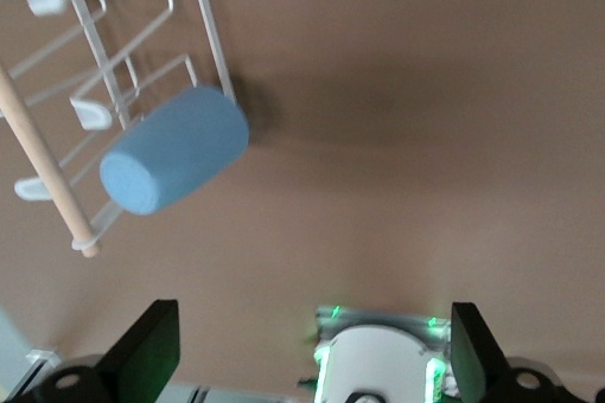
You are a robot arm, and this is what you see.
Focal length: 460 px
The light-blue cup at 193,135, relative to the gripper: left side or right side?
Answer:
For the light-blue cup at 193,135, it's left.
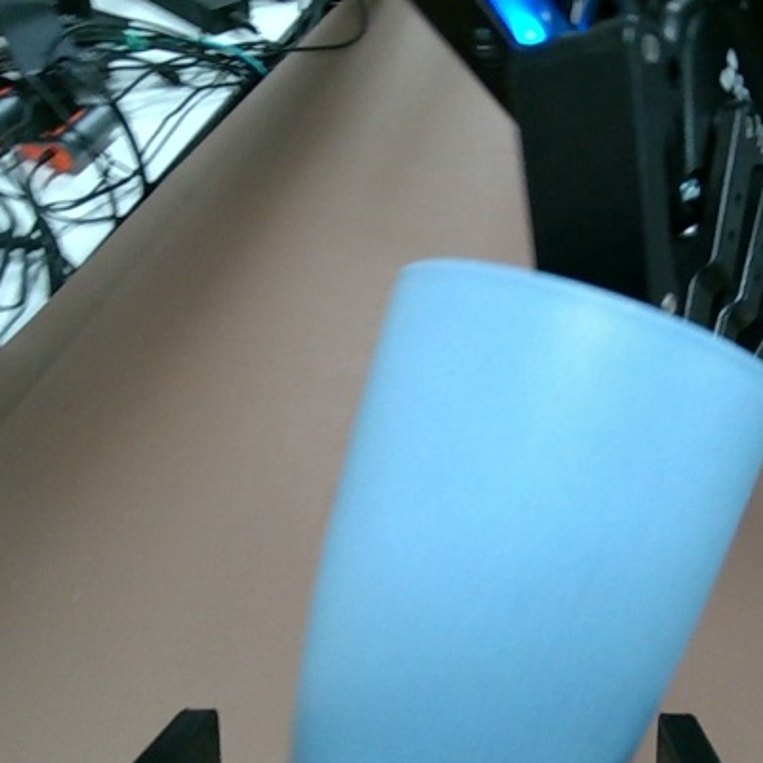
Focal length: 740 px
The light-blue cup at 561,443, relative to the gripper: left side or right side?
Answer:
For the light-blue cup at 561,443, it's right.
